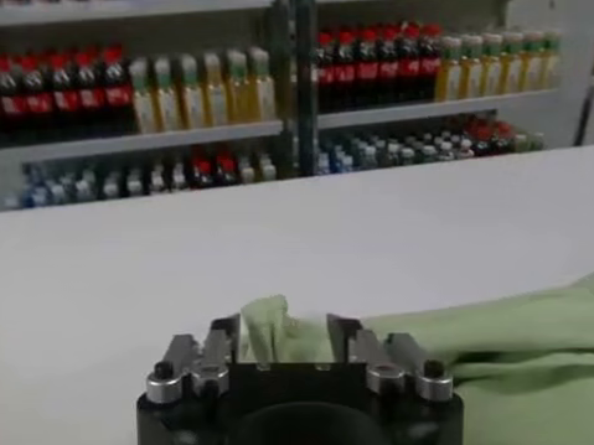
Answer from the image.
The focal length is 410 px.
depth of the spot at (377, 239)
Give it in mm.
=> about 436 millimeters
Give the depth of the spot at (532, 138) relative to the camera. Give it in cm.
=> about 151.3 centimeters
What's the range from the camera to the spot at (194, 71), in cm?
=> about 115.0 centimeters
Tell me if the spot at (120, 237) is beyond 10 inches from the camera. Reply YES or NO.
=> YES
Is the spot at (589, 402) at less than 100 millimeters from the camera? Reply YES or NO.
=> NO
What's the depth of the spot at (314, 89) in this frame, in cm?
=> about 115.1 centimeters
